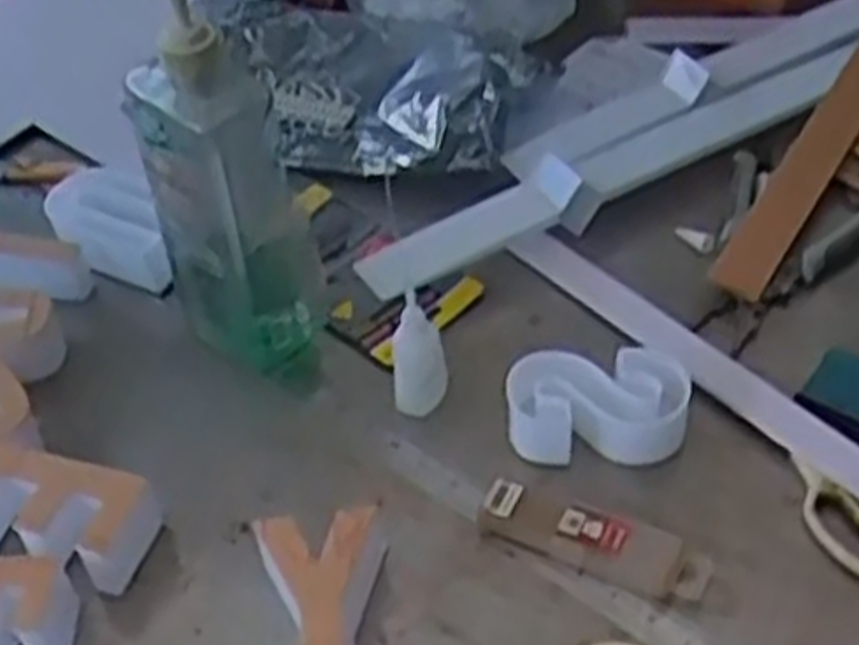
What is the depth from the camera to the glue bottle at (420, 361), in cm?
82.8
